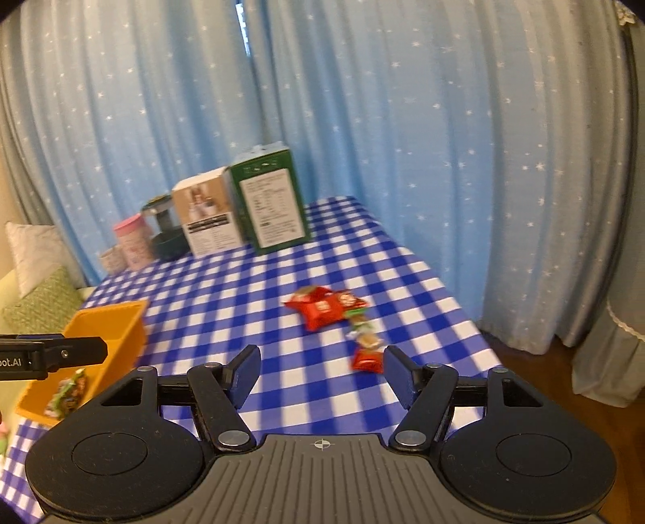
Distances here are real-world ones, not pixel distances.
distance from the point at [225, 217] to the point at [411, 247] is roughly 24 inches
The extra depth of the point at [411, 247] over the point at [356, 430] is 28 inches.
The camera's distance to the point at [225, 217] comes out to 26 inches.
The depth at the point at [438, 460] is 2 inches.
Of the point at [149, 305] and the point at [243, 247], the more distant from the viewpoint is the point at [243, 247].
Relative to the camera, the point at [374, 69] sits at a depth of 27 inches.
